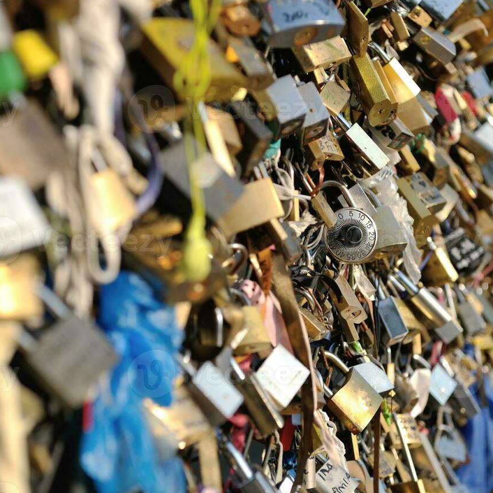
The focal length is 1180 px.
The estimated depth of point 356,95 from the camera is 1145 mm.
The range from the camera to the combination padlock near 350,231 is 1073 mm.
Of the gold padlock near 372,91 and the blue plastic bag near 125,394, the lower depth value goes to the blue plastic bag.
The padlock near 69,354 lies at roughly 752 mm from the camera.
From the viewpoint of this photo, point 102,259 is 808 mm away.
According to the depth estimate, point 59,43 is 758 mm from the camera.
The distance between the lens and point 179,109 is 849 mm.
